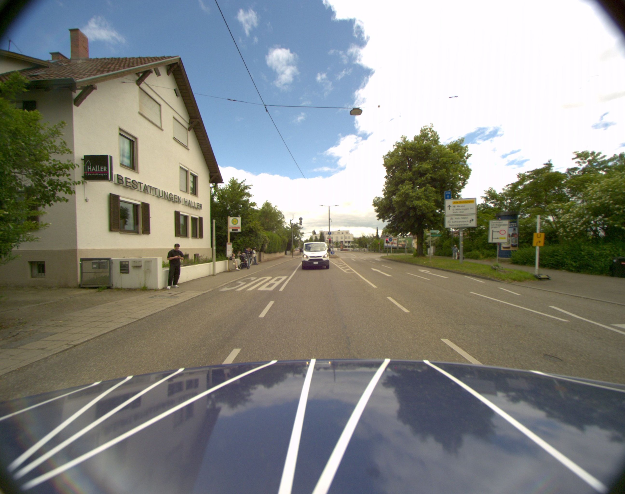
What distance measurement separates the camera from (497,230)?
12039mm

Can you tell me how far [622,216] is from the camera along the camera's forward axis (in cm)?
1010

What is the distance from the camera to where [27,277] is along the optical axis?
8.15 m

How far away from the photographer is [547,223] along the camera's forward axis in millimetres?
16990

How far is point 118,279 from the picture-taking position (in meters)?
8.08

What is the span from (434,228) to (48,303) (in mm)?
26802

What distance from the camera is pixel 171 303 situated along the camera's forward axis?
22.3ft

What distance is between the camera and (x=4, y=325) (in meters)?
4.84

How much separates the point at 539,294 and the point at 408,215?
17748mm

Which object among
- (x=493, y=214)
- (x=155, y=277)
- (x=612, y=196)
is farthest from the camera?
(x=493, y=214)

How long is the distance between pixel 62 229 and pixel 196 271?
475cm

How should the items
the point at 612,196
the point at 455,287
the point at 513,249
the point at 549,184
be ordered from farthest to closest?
the point at 513,249 → the point at 549,184 → the point at 612,196 → the point at 455,287

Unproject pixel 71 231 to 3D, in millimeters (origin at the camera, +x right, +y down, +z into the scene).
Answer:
(-8947, -658, 8099)

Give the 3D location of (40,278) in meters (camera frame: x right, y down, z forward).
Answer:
(-10.33, 1.11, 8.31)

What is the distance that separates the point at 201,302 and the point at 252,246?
1267 cm

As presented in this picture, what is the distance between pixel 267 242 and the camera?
2353 cm

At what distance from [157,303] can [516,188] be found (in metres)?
31.3

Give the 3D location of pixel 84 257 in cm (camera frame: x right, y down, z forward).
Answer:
(-874, 31, 836)

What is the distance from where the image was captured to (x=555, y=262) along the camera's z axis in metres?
12.7

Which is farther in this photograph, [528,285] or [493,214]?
[493,214]

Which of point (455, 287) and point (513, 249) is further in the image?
point (513, 249)

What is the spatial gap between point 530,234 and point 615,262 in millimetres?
12538

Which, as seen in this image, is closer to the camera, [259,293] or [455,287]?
[259,293]
